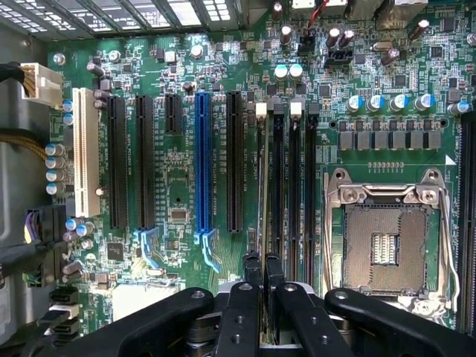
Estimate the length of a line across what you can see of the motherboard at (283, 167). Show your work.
True size: about 27.1 cm
Endpoints: (48, 171), (459, 165)
Size in pixels = sqrt((459 - 48)^2 + (171 - 165)^2) = 411 px
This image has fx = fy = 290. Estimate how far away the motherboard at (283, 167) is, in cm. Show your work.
Distance from the camera = focal length * true size / size in pixels = 290 * 27.1 / 411 = 19.1 cm
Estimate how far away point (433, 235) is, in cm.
18.1
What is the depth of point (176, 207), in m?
0.202
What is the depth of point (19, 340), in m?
0.206
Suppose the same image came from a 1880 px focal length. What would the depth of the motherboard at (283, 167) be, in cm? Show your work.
Distance from the camera = focal length * true size / size in pixels = 1880 * 27.1 / 411 = 124.0 cm
